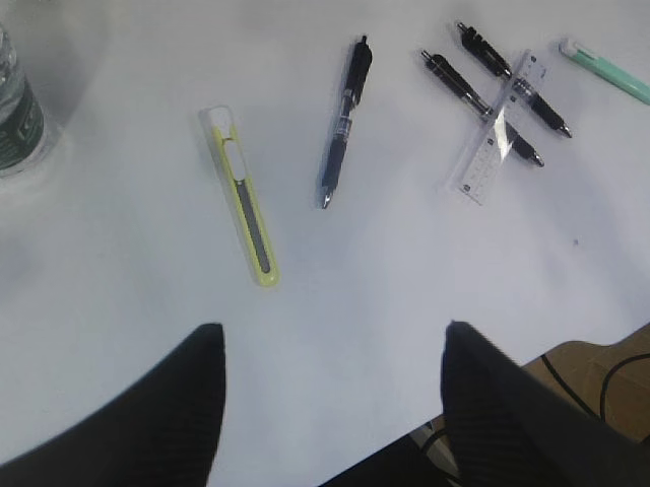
From where this photo was taken, how far away is point (325, 212)? Answer: 37.3 centimetres
camera to point (257, 186) longer than camera to point (385, 24)? Reply YES or NO. Answer: NO
Depth reading at point (280, 381)? Answer: 34.0 centimetres
Need depth of point (473, 276) from the camera. Answer: 40.9 centimetres
Is point (114, 464) at a shallower depth than point (353, 351)? Reply YES or NO. Answer: YES
Tell me the distance between point (114, 464) and point (385, 24). Answer: 41.4 centimetres
